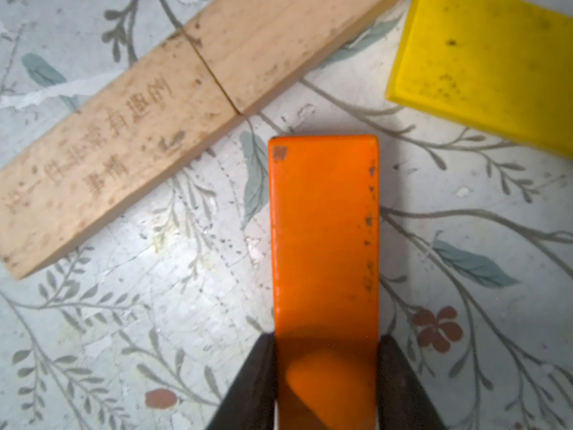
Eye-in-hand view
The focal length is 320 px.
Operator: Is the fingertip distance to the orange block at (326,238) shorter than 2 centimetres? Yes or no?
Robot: no
